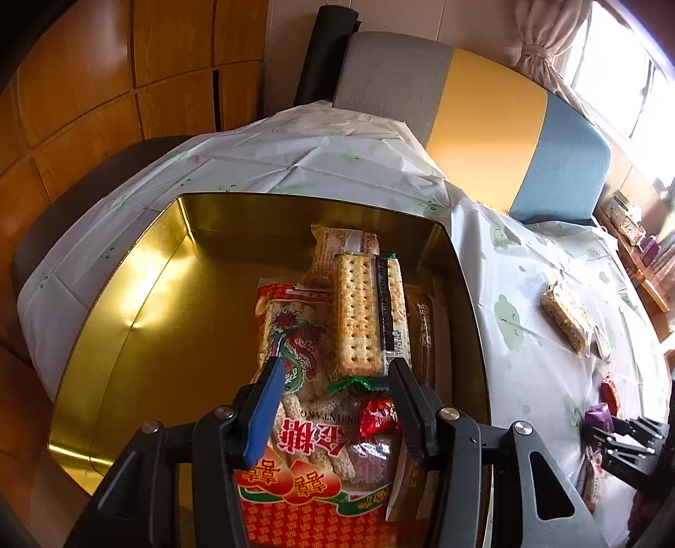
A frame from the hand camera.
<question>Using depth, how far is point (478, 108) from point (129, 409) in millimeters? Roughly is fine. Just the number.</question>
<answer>1078</answer>
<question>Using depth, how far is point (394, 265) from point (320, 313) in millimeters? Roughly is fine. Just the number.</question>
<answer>67</answer>
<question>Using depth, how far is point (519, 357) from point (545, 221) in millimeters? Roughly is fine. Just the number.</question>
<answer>869</answer>
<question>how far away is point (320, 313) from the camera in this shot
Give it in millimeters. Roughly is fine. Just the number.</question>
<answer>188</answer>
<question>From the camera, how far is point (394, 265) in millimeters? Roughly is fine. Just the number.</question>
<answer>194</answer>
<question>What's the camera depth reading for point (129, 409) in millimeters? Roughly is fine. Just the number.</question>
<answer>141</answer>
